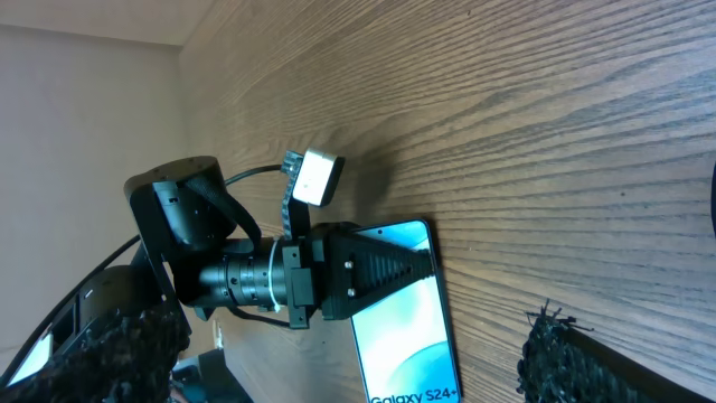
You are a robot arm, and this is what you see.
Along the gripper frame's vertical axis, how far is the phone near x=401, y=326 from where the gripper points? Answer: Down 0.146 m.
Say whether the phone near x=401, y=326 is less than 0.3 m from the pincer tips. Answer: Yep.
